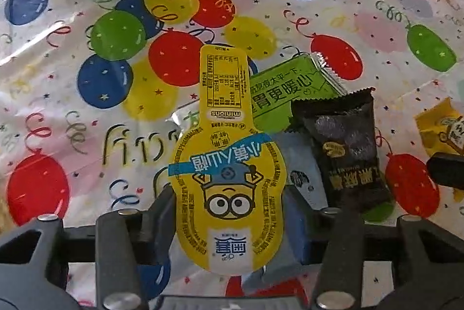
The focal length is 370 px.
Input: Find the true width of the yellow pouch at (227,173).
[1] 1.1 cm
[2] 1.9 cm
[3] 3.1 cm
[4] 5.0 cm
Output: 4
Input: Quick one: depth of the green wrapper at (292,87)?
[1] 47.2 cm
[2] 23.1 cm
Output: 2
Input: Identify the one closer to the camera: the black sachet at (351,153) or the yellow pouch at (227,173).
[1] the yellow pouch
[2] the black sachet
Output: 1
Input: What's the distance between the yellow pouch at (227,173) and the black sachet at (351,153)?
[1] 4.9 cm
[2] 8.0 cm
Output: 2
